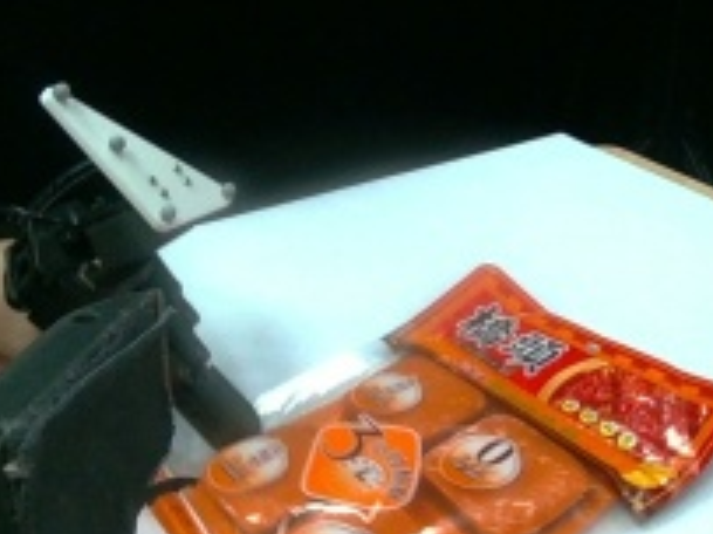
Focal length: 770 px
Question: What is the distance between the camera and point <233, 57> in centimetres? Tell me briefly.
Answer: That's 125 cm.

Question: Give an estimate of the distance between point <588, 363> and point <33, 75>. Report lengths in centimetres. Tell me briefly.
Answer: About 104 cm apart.

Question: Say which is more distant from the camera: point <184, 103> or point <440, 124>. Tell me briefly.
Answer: Point <440, 124> is deeper.

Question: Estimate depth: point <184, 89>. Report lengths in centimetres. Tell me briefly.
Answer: Estimated at 125 cm.

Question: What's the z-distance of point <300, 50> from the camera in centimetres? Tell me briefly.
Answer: About 129 cm from the camera.

